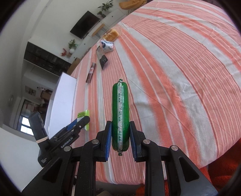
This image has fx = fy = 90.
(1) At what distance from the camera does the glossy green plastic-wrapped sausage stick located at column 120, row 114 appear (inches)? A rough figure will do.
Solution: 4 inches
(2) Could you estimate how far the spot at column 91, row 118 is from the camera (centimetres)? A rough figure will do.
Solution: 26 centimetres
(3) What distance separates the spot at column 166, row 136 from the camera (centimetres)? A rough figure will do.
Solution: 12 centimetres
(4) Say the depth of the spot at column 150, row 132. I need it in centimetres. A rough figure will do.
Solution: 14 centimetres
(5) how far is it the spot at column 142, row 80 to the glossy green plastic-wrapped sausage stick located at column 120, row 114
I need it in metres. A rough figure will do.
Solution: 0.11 metres
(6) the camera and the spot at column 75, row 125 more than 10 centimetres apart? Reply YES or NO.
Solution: YES
